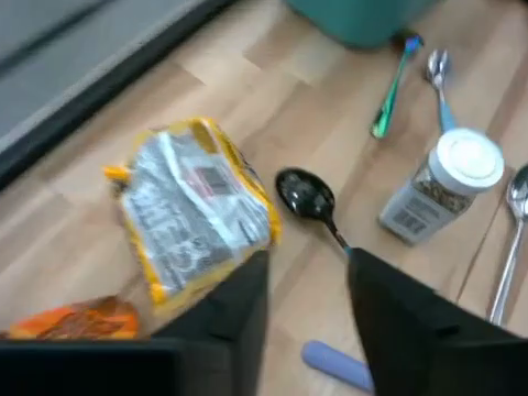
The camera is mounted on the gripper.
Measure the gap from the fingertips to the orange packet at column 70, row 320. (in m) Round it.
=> About 0.18 m
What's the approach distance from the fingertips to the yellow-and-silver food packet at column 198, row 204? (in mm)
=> About 155 mm
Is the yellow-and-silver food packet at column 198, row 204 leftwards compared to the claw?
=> Yes
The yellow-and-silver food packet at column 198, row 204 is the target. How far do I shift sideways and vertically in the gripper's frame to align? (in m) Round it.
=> Left by 0.07 m, then down by 0.04 m
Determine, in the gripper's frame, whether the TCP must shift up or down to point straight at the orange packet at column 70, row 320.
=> Down
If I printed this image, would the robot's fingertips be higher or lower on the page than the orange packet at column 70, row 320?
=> Higher
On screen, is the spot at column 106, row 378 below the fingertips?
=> Yes
